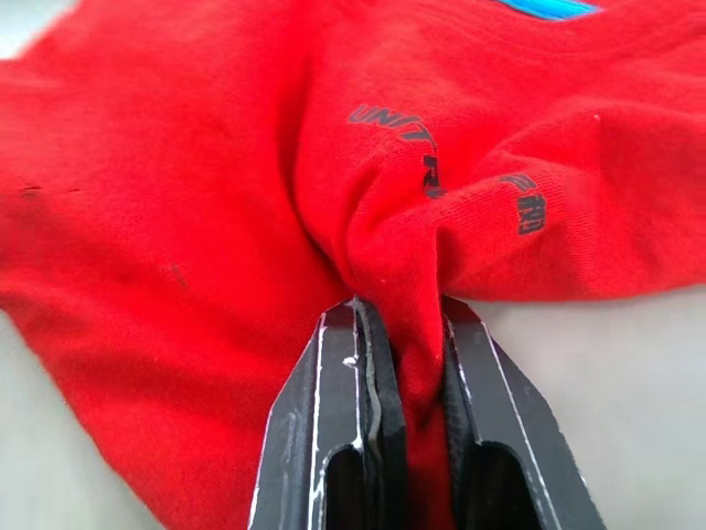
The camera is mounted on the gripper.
Which one is closer up, the t-shirt at <167, 199> or the spot at pixel <418, 281>? Reply in plain English. Answer: Between the t-shirt at <167, 199> and the spot at pixel <418, 281>, the lens is nearest to the spot at pixel <418, 281>.
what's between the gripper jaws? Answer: a bunched fold of red fabric
Find the depth of the spot at pixel <609, 150>. Measure in centimetres. Reply in plain English. Answer: The camera sees the spot at pixel <609, 150> at a depth of 10.0 cm.
Can you tell how far the spot at pixel <440, 309> is from the camera? Measure in centimetres. Reply in plain English. Answer: From the lens, the spot at pixel <440, 309> is about 7.2 cm away.
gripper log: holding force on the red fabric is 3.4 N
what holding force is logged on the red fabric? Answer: The logged holding force on the red fabric is 3.4 N.
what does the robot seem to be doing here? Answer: gripping or handling a garment
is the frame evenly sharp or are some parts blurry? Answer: some parts blurry, mainly toward the edges
